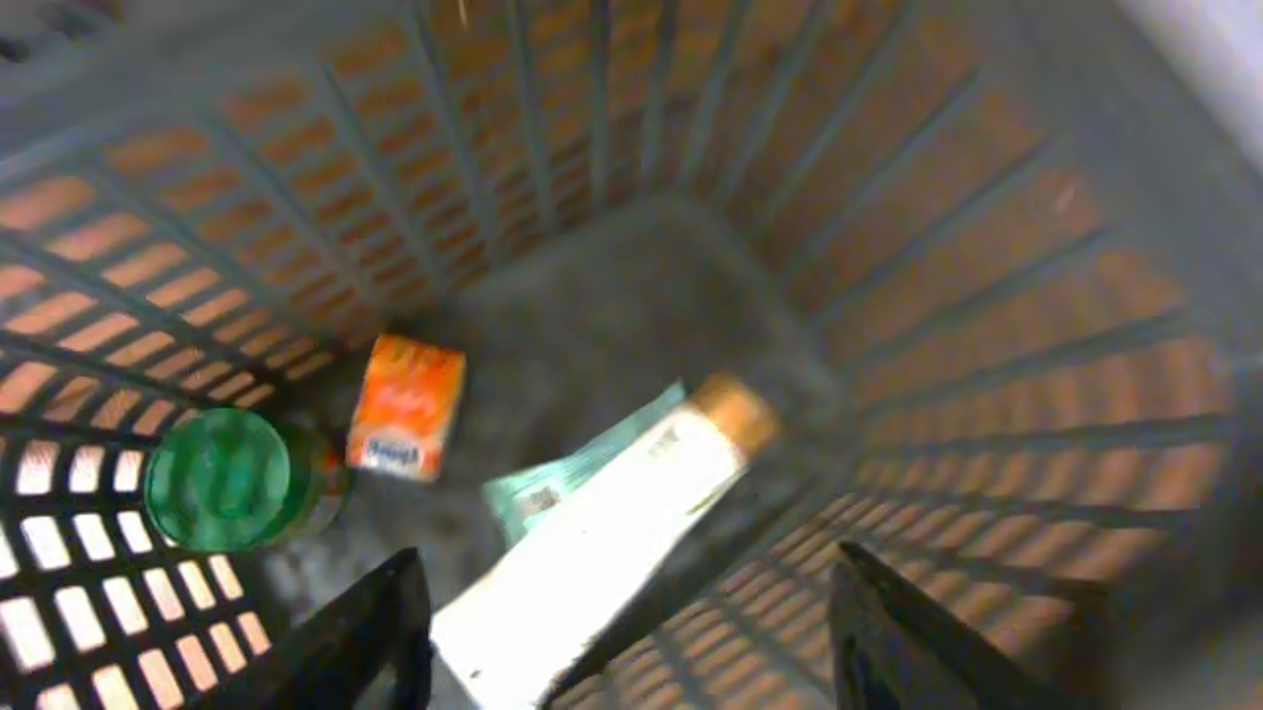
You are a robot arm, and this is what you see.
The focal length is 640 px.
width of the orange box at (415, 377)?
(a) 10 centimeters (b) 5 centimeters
(b) 5 centimeters
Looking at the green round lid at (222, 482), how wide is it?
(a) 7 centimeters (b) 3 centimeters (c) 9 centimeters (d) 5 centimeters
(a) 7 centimeters
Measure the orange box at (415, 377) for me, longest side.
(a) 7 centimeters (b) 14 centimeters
(a) 7 centimeters
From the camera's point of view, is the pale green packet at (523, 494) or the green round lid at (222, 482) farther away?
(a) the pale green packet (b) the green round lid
(a) the pale green packet
